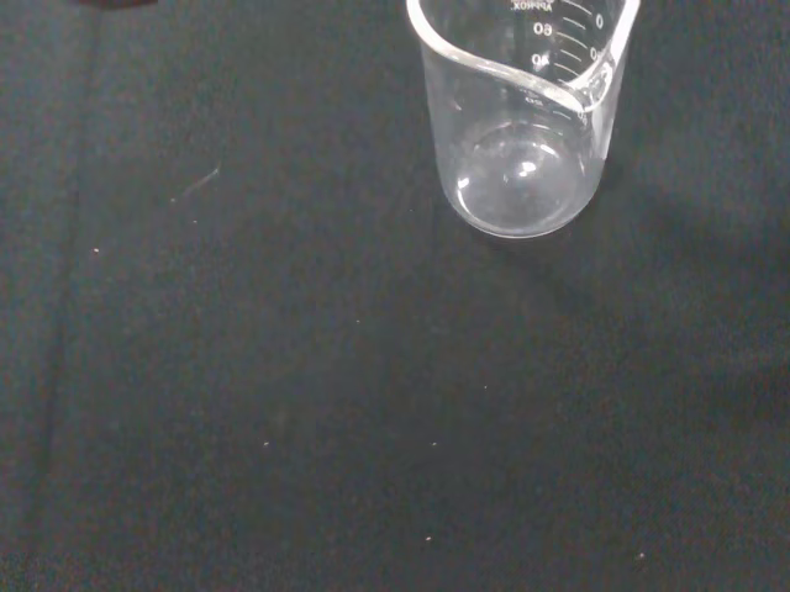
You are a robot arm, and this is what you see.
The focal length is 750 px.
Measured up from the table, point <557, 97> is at 7.6cm.
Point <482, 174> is 2.5cm above the table.
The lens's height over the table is 20.5cm.
